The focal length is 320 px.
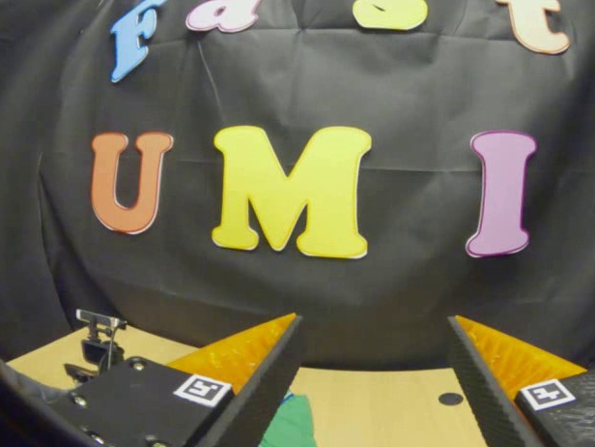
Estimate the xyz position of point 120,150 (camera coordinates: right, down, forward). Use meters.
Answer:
(-0.522, -0.203, 0.762)

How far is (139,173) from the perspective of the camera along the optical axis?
75.0cm

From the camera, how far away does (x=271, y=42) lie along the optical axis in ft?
2.155

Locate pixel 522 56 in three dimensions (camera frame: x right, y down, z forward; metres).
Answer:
(0.518, -0.451, 0.494)

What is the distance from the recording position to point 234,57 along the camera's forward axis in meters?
0.671

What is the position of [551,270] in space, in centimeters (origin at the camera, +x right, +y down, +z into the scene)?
(57.1, 15.2, 54.0)

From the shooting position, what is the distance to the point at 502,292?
579 millimetres

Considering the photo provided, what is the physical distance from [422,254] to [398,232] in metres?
0.074

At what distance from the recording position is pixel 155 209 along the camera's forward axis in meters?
0.742

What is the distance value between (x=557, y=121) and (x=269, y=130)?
26.73 inches

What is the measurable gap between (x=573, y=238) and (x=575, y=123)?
32.3 cm

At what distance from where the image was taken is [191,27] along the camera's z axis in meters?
0.696

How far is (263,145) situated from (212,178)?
14.9 centimetres

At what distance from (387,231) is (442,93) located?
37.0 centimetres

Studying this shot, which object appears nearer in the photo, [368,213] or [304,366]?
[368,213]

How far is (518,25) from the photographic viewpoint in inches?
18.84

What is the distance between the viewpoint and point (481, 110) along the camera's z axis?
546 millimetres

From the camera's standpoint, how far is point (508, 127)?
52.7cm

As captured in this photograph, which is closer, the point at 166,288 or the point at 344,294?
the point at 344,294

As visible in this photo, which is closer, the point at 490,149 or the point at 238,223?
the point at 490,149

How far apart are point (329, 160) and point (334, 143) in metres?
0.041
